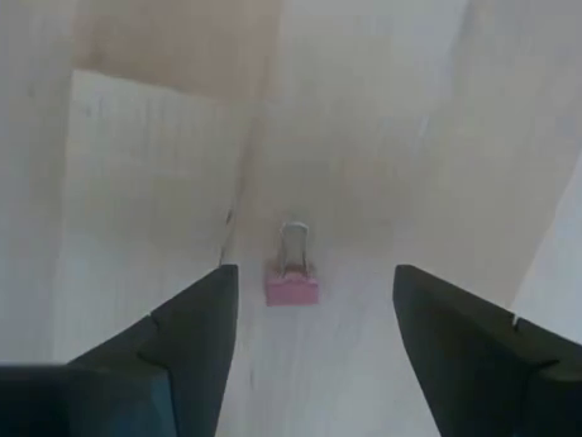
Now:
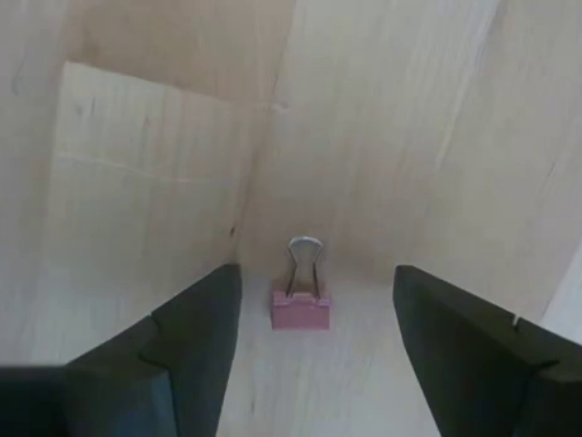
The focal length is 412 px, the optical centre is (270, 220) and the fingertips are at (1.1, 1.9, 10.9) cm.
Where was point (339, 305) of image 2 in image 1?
[328, 281]
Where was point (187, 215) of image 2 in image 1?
[188, 205]
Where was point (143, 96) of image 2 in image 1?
[144, 99]
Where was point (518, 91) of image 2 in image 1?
[486, 87]
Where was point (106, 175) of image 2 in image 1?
[114, 169]
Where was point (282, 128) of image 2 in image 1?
[270, 123]
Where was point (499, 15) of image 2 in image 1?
[465, 20]
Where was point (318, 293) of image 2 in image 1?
[308, 272]
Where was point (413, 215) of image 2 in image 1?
[392, 200]
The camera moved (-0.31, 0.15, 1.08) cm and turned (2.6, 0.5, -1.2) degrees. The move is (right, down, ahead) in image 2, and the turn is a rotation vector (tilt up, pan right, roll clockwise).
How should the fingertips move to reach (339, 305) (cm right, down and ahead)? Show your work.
Same point in image 1: (328, 281)
Lens distortion: small
Without the rotation = (328, 281) rotated by (-2.6, -0.5, 1.2) degrees = (323, 301)
Shift in x = 323 - 339 = -16 px
Pixels from centre = 323 - 270 = 53 px
Depth = (focal length * move right - pixels from centre * move ahead) / shift = (412 * (-0.31) - 53 * 1.08) / (-16) = (-127.72 - 57.24) / (-16) = -184.96 / (-16) = 11.6 cm
Right of the camera = (x - centre x) * depth / focal length = (339 - 270) * 11.6 / 412 = 1.9 cm
Down from the camera = (y - centre y) * depth / focal length = (305 - 220) * 11.6 / 412 = 2.4 cm
Offset = (right, down, depth) - fingertips = (1.9, 2.4, 11.6) - (1.1, 1.9, 10.9) = (0.8, 0.5, 0.7) cm
Is that point where the fingertips would close? yes
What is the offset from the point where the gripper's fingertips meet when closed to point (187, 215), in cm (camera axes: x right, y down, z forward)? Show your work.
Same point in image 1: (188, 205)
Lens distortion: small
Without the rotation = (188, 205) rotated by (-2.6, -0.5, 1.2) degrees = (184, 222)
Shift in y = 222 - 215 = 7 px, too small to triangulate
Estimated depth ~ 9.9 cm
Right of the camera = (x - centre x) * depth / focal length = (187 - 270) * 9.9 / 412 = -2.0 cm
Down from the camera = (y - centre y) * depth / focal length = (215 - 220) * 9.9 / 412 = -0.1 cm
Offset = (right, down, depth) - fingertips = (-2.0, -0.1, 9.9) - (1.1, 1.9, 10.9) = (-3.1, -2.0, -1.0) cm
Is that point where the fingertips would close? no
